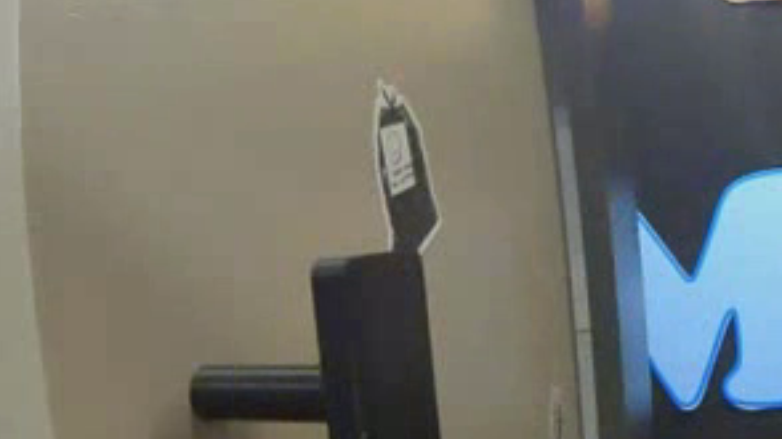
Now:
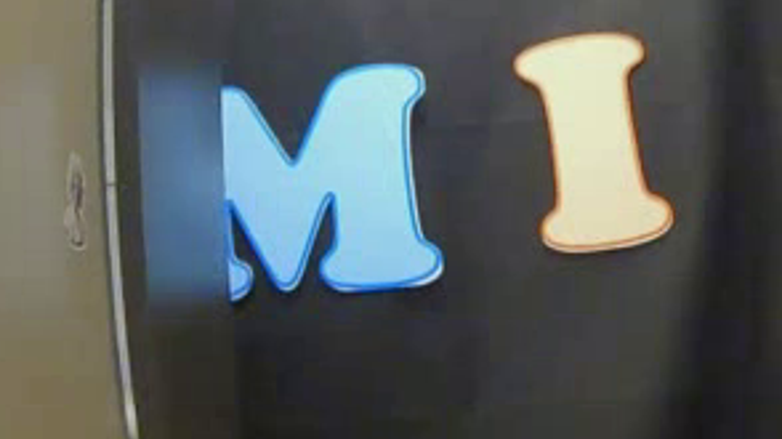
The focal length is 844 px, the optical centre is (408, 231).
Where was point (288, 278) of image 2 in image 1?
[690, 397]
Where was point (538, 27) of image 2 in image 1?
out of view
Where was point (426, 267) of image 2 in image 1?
out of view
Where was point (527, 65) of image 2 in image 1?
out of view
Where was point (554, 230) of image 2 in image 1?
out of view
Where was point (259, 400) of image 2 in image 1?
out of view
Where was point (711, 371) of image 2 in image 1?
out of view
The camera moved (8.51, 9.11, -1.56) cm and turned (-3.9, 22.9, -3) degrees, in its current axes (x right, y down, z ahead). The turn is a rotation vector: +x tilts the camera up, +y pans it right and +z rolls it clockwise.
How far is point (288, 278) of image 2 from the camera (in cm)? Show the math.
Same point in image 1: (690, 397)
Lens distortion: too large to triangulate
Estimated depth ≈ 93.0 cm
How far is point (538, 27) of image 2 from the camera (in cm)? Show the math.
Same point in image 1: out of view, so can't triangulate
Estimated depth ≈ 97.2 cm
